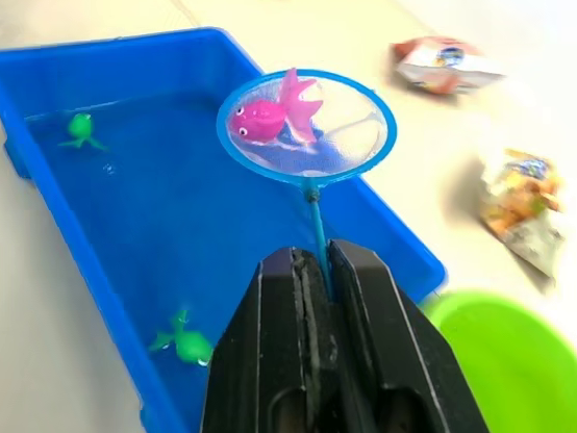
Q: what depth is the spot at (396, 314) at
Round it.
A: 6cm
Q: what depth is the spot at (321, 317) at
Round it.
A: 7cm
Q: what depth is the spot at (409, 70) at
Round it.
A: 52cm
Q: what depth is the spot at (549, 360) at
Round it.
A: 24cm
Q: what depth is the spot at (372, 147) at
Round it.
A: 17cm
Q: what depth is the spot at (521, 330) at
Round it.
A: 25cm
